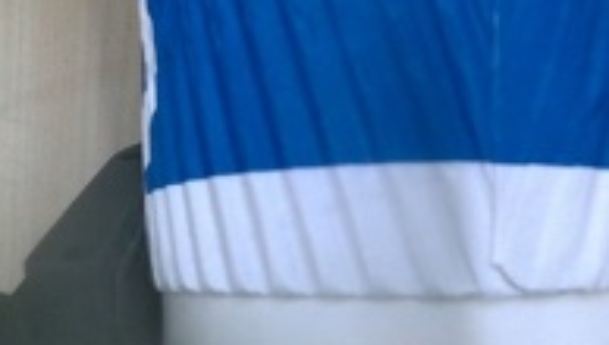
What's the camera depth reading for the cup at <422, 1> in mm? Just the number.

56

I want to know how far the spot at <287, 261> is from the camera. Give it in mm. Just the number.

61

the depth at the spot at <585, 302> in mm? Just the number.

60

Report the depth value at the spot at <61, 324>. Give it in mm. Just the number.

69

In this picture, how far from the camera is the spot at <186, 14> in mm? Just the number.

63

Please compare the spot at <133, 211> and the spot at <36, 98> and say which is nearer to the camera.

spot at <133, 211>

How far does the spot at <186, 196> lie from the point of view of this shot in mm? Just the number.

66

